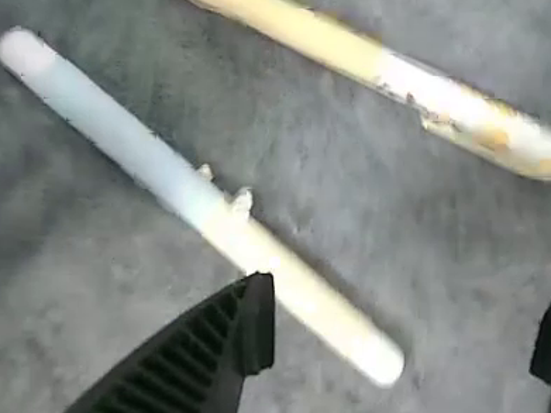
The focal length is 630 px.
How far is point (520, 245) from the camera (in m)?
0.195
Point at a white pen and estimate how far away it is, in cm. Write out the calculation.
Position in the image: (188, 196)
Edges: (10, 30), (403, 366)
Size in pixels = sqrt((403 - 10)**2 + (366 - 30)**2) = 517 px
Real size ~ 15.1 cm
Depth = focal length * real size / size in pixels = 630 * 15.1 / 517 = 18.4 cm
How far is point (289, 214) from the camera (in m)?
0.190
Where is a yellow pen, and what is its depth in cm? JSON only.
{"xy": [385, 68], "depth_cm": 18.7}
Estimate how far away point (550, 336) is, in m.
0.111
